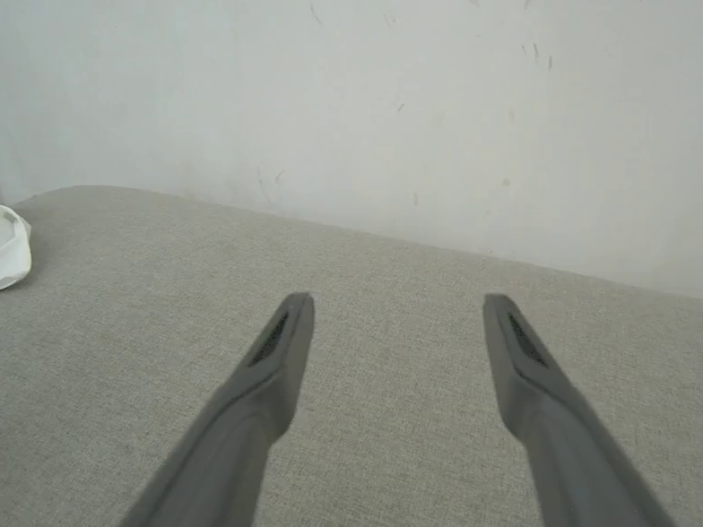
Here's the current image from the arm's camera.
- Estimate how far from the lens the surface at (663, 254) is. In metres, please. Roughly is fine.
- 0.54 m
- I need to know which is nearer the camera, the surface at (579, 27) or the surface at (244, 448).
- The surface at (244, 448)
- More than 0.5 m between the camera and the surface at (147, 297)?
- No
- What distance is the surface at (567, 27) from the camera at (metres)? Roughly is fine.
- 0.45 m
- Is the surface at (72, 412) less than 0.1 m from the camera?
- No
